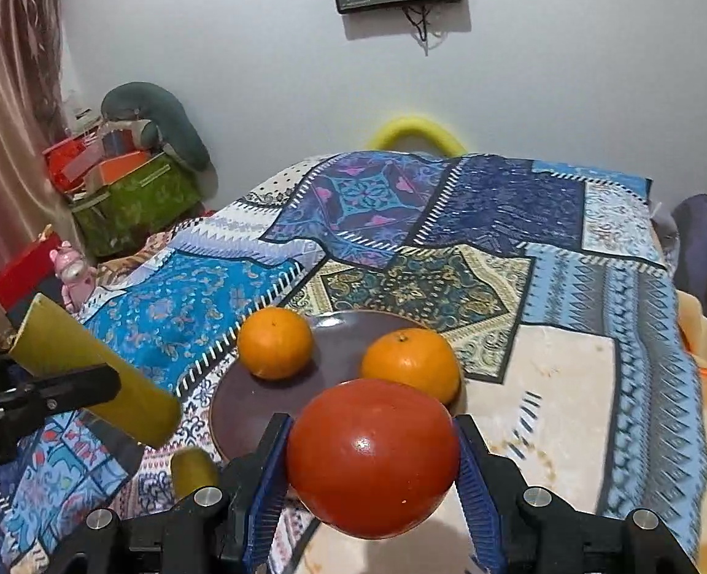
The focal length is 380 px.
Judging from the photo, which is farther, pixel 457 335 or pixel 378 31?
pixel 378 31

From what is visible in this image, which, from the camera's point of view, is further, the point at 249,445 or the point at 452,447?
the point at 249,445

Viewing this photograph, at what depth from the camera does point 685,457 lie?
6.54 inches

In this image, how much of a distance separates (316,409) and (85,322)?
0.43 metres

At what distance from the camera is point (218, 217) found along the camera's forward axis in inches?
22.17

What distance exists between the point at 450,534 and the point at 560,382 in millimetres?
143

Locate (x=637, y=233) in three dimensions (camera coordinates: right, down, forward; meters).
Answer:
(0.339, -0.076, 0.361)

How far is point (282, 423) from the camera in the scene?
104mm

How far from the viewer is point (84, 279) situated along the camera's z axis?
835 millimetres

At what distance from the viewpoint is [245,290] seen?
0.43 metres

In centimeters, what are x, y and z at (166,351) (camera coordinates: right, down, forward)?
(-19.2, 6.1, 35.2)

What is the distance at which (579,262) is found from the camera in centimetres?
37.3

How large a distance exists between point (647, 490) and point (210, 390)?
352 millimetres

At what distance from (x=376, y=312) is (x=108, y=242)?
1.50m

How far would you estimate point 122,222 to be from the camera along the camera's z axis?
4.236 ft

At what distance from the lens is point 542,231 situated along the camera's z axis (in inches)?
16.46

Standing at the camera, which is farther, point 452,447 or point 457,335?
point 457,335
